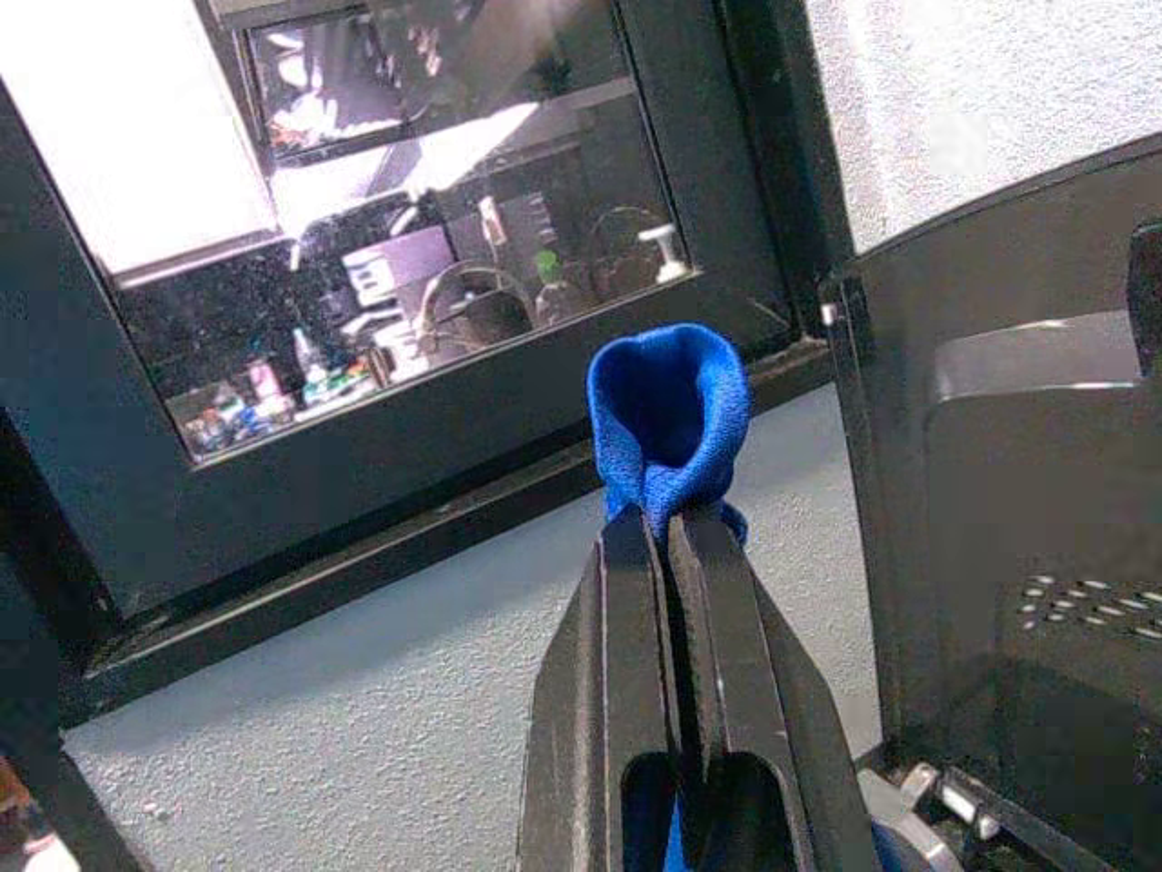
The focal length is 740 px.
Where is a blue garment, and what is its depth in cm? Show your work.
Location: (670, 424)
Edges: (592, 441), (749, 422)
Size in pixels = sqrt((749 - 592)^2 + (441 - 422)^2) = 158 px
Physical size ≈ 2.4 cm
Depth = focal length * physical size / size in pixels = 740 * 2.4 / 158 = 11.2 cm
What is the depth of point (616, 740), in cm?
6.8
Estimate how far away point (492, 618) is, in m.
0.526
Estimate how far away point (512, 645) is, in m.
0.535
